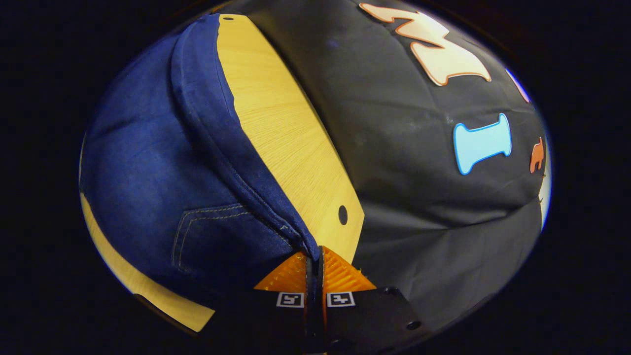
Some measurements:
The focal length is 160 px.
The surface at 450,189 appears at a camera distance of 41 cm.
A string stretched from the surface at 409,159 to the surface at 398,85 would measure 26 cm.
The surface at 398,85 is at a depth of 30 cm.
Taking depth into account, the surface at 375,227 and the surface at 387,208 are 15 cm apart.
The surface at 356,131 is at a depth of 44 cm.
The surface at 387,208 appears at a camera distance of 59 cm.
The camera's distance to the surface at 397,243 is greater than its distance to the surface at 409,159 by 22 cm.
